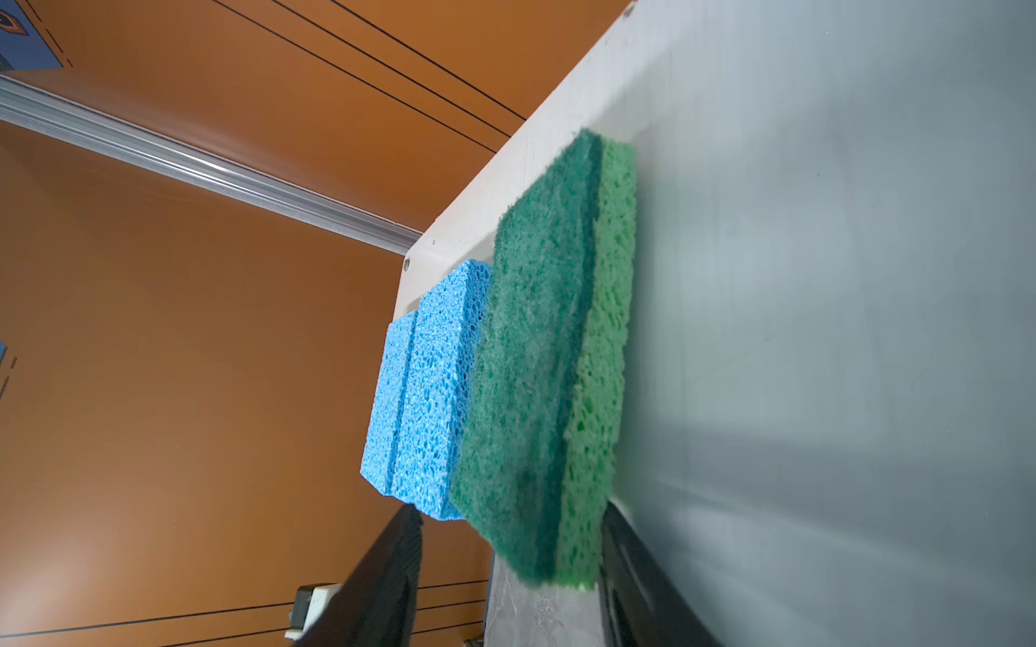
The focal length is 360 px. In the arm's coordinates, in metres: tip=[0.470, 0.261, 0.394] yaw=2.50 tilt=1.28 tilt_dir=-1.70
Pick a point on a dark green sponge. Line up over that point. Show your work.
Dark green sponge: at (530, 490)
Where the gripper would land: (521, 521)
Gap right in the image ≈ 0.004 m
Gap up in the image ≈ 0.007 m
Image right, in the arm's axes = (cos(yaw), sin(yaw)) = (cos(2.50), sin(2.50)) = (-0.801, 0.598)
Image up, in the arm's axes = (-sin(yaw), cos(yaw)) = (-0.598, -0.801)
Move = gap right × image right + gap up × image up = 0.004 × (-0.801, 0.598) + 0.007 × (-0.598, -0.801) = (-0.007, -0.003) m
New position = tip + move = (0.470, 0.261) + (-0.007, -0.003) = (0.463, 0.258) m
Distance to move = √((-0.007)² + (-0.003)²) = 0.008 m
Already lined up (within 0.02 m)? 0.008 < 0.02, so yes
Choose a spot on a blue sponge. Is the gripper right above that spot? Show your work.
Blue sponge: at (451, 311)
Where the gripper would land: (521, 521)
Gap right in the image ≈ -0.074 m
Gap up in the image ≈ 0.099 m
Image right, in the arm's axes = (cos(yaw), sin(yaw)) = (cos(2.50), sin(2.50)) = (-0.801, 0.598)
Image up, in the arm's axes = (-sin(yaw), cos(yaw)) = (-0.598, -0.801)
Move = gap right × image right + gap up × image up = -0.074 × (-0.801, 0.598) + 0.099 × (-0.598, -0.801) = (0.000, -0.124) m
New position = tip + move = (0.470, 0.261) + (0.000, -0.124) = (0.470, 0.137) m
Distance to move = √(0.000² + (-0.124)²) = 0.124 m
Lined up (within 0.02 m)? 0.124 ≥ 0.02, so no
